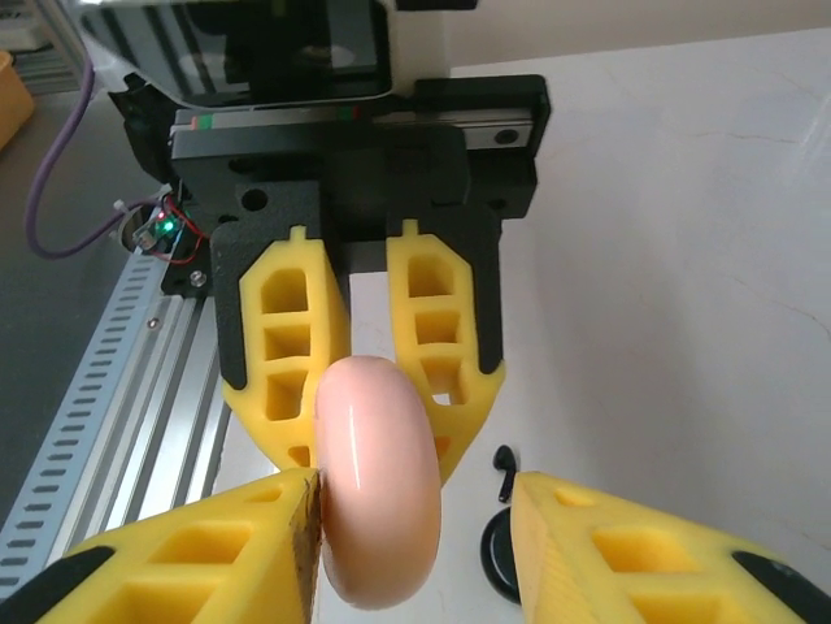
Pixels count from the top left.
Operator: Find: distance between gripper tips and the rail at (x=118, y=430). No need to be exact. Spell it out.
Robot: Thirteen inches.
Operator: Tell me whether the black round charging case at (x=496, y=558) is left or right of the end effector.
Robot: Right.
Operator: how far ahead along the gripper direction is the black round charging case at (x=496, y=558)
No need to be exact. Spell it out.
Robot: Four inches.
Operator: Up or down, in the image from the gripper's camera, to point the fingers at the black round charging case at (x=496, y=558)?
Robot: Down.
